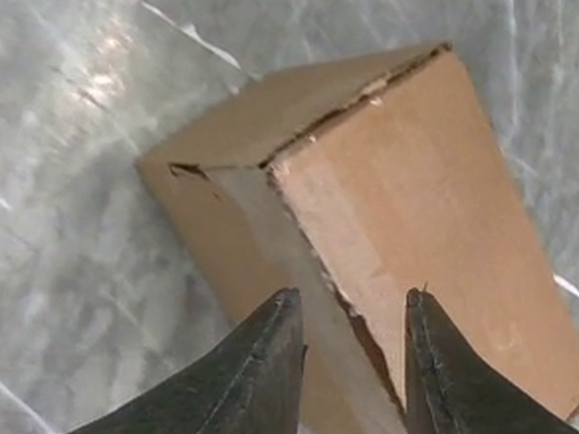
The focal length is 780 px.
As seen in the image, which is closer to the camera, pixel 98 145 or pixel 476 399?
pixel 476 399

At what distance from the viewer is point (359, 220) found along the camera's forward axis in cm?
17.4

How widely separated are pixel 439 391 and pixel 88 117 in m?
0.186

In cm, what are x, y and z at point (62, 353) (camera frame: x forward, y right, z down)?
(25.3, -7.0, 4.3)

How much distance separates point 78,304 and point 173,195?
0.159ft

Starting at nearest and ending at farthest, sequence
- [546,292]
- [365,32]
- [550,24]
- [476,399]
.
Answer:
[476,399]
[546,292]
[365,32]
[550,24]

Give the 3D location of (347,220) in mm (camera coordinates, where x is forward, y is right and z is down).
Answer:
(173, 13, 1)

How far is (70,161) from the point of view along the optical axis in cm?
25.0

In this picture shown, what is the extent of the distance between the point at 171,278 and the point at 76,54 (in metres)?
0.078

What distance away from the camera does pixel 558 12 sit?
338 millimetres

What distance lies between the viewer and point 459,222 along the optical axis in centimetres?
18.9

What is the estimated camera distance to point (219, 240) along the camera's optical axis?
8.95 inches

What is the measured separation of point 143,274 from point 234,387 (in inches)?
6.75

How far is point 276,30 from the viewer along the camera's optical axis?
0.278 meters

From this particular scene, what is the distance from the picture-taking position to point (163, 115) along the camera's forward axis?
262 millimetres

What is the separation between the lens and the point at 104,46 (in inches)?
9.96

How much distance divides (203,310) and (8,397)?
65mm

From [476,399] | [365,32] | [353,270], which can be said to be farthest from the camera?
[365,32]

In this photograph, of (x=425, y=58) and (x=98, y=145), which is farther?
(x=98, y=145)

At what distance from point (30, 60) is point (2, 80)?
0.010 meters

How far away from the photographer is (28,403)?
0.818 feet

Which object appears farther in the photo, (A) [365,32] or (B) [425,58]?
(A) [365,32]

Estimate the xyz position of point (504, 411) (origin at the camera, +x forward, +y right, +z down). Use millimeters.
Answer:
(86, 24, 22)
